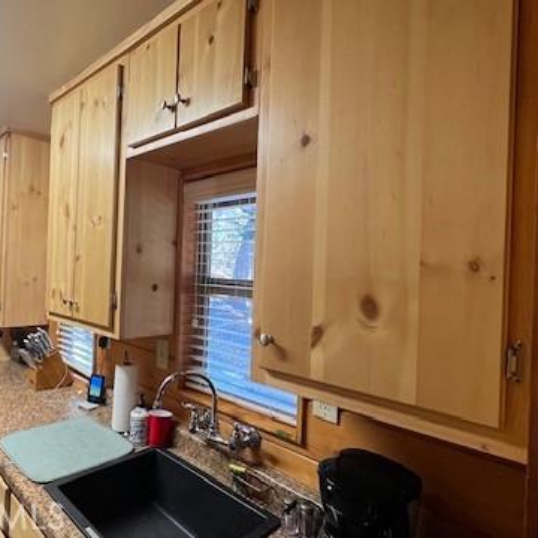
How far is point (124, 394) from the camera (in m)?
1.658
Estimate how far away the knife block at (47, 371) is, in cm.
224.8
